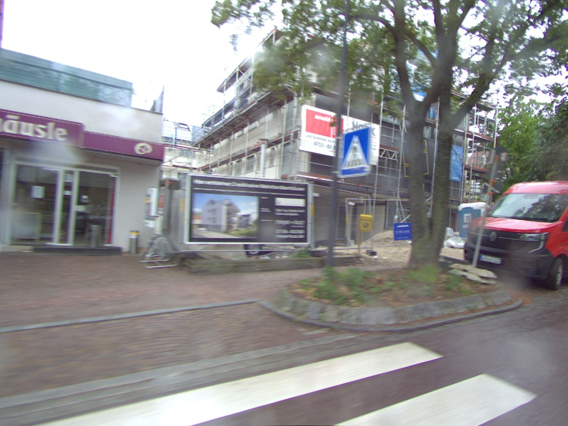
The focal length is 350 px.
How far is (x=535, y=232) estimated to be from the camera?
7232mm

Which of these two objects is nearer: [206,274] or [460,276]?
[460,276]

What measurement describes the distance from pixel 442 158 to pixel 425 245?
1800 mm

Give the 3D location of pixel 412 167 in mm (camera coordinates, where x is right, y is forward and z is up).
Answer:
(2734, 7269, 936)

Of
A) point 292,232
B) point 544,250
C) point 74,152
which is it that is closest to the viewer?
point 544,250

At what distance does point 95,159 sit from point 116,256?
3096 mm

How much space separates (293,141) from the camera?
59.8ft

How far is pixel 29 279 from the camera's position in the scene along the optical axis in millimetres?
6633

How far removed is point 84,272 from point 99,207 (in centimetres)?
663

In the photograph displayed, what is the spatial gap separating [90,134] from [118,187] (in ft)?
6.15

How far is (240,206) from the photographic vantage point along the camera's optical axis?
8958 mm

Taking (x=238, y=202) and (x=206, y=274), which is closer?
(x=206, y=274)

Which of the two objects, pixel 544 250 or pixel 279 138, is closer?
pixel 544 250

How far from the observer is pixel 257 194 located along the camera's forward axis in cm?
913

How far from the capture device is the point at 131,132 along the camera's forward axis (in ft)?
36.7

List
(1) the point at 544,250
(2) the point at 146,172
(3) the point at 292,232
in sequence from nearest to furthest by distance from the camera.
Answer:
(1) the point at 544,250, (3) the point at 292,232, (2) the point at 146,172

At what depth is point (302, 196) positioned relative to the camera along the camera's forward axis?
378 inches

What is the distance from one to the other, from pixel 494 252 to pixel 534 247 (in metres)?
0.78

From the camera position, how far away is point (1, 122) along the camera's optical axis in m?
8.85

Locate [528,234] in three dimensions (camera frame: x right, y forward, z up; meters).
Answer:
(5.27, 7.20, -0.45)

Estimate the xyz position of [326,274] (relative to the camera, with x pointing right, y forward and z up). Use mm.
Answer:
(710, 5783, -981)

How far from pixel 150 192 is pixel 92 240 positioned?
2741 millimetres

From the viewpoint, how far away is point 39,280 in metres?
6.59
